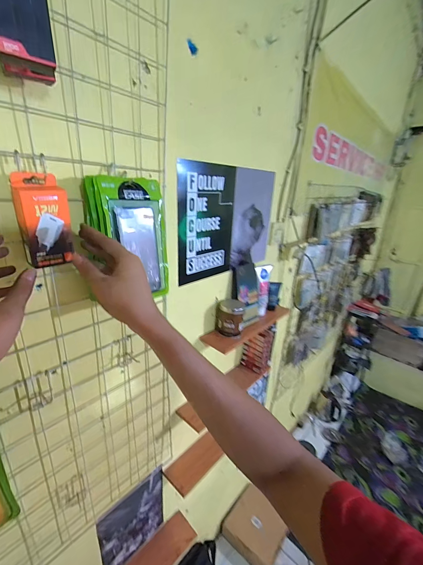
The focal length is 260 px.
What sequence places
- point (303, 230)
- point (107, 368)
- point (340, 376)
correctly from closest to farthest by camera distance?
point (107, 368), point (303, 230), point (340, 376)

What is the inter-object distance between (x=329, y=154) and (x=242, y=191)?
60.4cm

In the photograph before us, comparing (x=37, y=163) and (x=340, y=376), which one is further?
(x=340, y=376)

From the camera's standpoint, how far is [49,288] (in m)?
0.425

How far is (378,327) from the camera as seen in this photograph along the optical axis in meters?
2.383

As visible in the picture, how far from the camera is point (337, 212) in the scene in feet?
3.931

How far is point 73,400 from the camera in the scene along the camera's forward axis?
49.9 centimetres

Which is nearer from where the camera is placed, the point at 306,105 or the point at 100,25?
the point at 100,25

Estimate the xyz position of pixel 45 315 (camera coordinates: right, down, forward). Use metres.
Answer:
(-0.278, 0.055, 0.430)

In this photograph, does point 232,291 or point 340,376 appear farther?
point 340,376

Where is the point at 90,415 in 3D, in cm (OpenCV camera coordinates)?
(-26.4, 28.9, 56.0)

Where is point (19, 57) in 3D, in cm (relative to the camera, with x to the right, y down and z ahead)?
(-20.0, -23.2, 26.7)

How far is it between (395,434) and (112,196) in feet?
8.087

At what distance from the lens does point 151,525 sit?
0.825 m

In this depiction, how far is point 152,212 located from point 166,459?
2.432 ft

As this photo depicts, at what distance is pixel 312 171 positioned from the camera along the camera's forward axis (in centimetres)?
100.2

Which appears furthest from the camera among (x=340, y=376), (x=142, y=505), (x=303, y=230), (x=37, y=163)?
(x=340, y=376)

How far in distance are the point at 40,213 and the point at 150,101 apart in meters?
0.298

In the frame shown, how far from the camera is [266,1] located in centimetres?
61.1

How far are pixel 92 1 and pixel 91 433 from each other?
77.7cm

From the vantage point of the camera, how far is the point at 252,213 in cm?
79.0

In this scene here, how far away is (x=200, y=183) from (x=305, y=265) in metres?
0.766

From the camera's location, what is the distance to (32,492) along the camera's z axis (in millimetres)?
493
